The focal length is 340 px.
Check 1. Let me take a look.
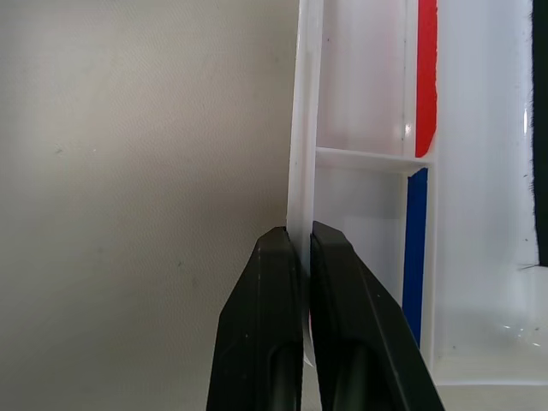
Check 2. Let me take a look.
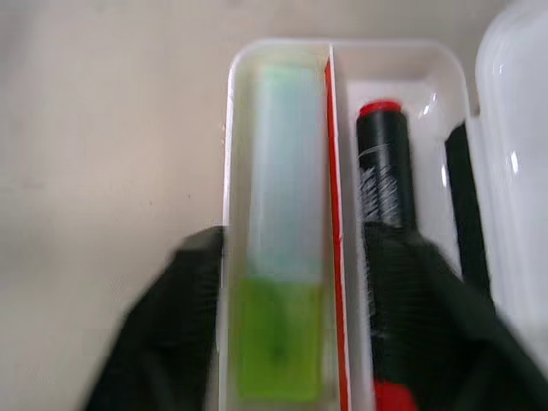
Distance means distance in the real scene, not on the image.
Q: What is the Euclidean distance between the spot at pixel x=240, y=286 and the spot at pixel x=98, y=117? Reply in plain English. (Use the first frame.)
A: Around 7.8 cm, point to point.
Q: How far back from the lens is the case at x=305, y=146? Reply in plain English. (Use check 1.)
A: 9.2 cm.
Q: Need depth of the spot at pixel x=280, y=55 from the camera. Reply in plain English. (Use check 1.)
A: Its depth is about 11.5 cm.
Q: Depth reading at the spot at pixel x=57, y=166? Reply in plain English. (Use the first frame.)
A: It's 10.6 cm away.
